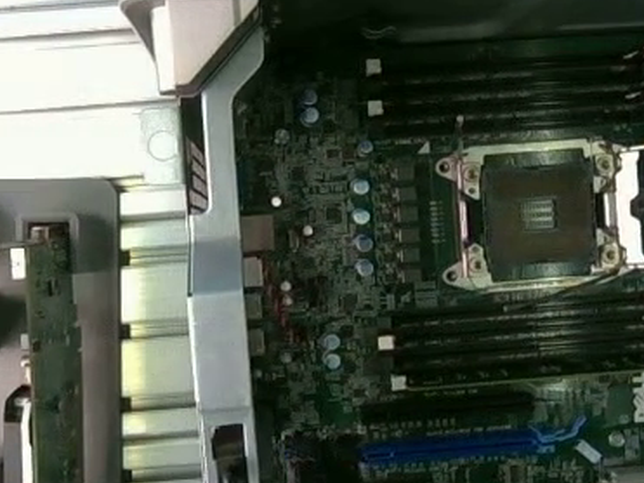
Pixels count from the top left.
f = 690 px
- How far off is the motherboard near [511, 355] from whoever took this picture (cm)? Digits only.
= 35.8
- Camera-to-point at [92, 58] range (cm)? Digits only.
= 36.2
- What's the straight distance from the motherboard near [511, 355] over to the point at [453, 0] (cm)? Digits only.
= 17.8
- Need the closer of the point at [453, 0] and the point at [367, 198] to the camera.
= point at [453, 0]
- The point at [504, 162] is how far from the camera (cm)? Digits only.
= 35.8
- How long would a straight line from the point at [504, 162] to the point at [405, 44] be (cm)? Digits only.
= 7.9
